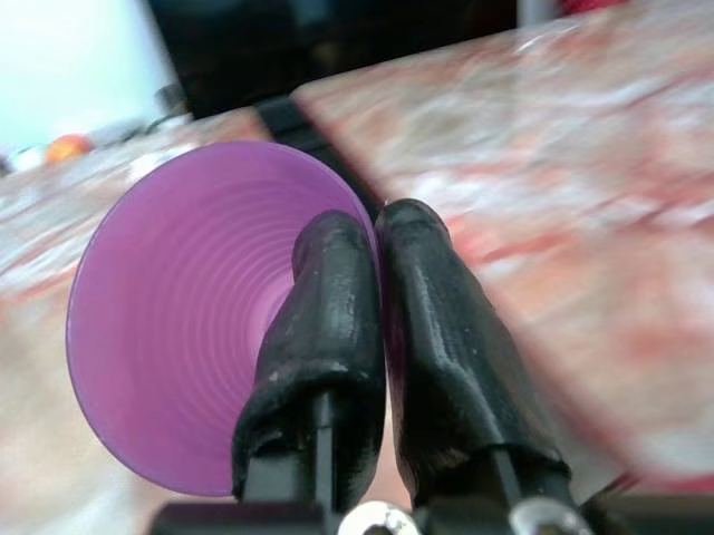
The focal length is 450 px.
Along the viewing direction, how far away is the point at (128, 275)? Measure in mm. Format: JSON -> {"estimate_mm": 115}
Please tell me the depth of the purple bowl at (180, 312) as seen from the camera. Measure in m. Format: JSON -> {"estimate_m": 0.128}
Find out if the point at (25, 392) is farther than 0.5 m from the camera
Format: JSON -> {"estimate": false}
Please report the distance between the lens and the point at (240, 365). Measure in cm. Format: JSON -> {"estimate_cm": 14.2}
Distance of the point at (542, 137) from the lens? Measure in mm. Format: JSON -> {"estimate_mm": 443}
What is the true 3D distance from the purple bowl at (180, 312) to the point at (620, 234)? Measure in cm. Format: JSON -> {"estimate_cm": 28.0}
